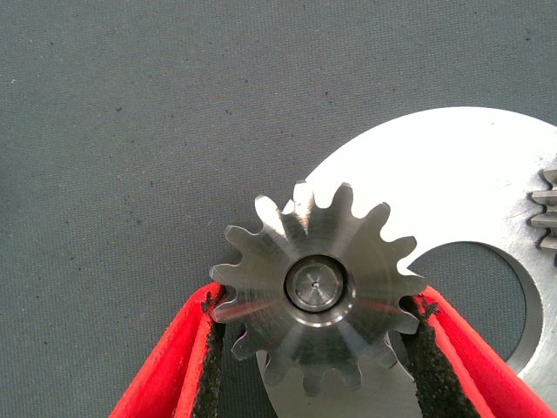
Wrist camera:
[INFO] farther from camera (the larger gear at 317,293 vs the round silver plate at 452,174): The round silver plate
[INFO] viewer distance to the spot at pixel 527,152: 4.2 in
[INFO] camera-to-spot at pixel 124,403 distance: 2.3 in
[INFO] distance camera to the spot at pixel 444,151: 4.2 in
